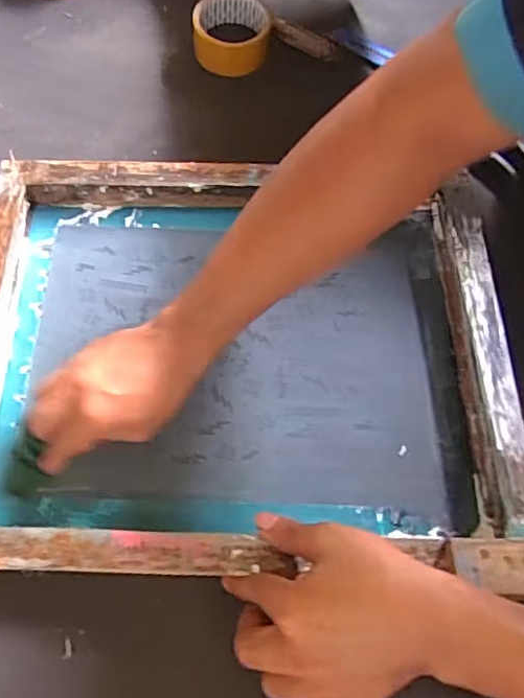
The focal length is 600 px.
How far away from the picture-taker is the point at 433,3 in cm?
65.6

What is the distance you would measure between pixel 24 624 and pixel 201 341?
0.247 meters

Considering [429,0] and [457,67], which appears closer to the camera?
[457,67]

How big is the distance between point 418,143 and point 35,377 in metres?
0.366

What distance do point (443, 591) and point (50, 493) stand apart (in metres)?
0.297

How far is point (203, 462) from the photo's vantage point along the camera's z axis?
51.8 cm

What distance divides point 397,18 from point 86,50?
370 millimetres

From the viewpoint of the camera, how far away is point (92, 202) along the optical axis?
0.573 metres

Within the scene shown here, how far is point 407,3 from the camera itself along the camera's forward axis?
2.171 feet

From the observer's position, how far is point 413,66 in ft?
1.178

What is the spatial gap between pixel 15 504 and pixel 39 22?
536mm

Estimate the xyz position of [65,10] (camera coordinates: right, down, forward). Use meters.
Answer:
(-0.238, -0.411, 0.649)

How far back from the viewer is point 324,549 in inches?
16.54

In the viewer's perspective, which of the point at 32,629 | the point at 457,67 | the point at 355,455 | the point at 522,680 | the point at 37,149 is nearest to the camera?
the point at 457,67

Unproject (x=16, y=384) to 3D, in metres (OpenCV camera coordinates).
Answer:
(-0.219, 0.026, 0.523)

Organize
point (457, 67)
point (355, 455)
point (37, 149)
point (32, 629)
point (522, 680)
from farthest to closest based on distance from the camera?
point (37, 149) > point (355, 455) > point (32, 629) > point (522, 680) > point (457, 67)

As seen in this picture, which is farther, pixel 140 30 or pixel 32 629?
pixel 140 30

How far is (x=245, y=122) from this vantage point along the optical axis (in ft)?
2.050

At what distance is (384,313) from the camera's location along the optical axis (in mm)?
566

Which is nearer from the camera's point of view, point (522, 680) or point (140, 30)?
point (522, 680)

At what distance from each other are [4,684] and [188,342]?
276 millimetres

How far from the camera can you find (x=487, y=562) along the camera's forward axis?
0.459m

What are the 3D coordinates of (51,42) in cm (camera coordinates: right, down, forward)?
(-24.7, -36.2, 63.3)
